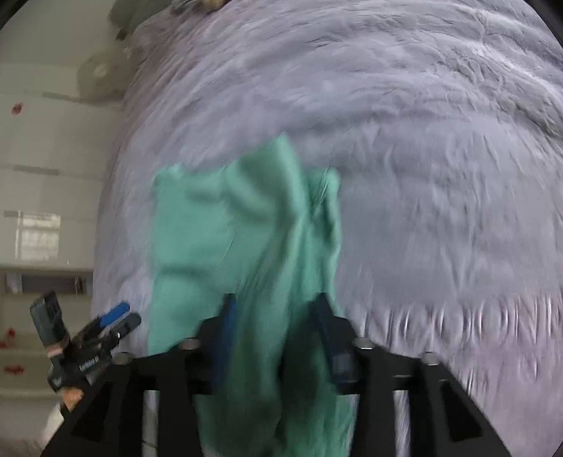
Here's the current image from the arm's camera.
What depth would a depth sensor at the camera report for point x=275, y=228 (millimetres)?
Point x=275, y=228 lies at roughly 182mm from the camera.
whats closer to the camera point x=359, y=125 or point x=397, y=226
In the depth comparison of point x=359, y=125 and point x=397, y=226, the closer one is point x=397, y=226.
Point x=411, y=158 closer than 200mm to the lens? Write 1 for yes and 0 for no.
1
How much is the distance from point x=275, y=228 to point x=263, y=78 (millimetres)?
Straight-line distance, point x=275, y=228 to point x=263, y=78: 188mm.
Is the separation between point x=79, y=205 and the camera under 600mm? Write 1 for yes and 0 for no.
0
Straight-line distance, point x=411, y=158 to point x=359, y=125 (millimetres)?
The distance of point x=411, y=158 from point x=359, y=125 is about 48mm.
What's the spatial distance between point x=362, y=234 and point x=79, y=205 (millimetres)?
The vector from point x=362, y=234 to point x=79, y=205 has a length of 1932mm.
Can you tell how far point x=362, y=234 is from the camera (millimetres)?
From the viewpoint of this photo, point x=362, y=234 is 150mm away.
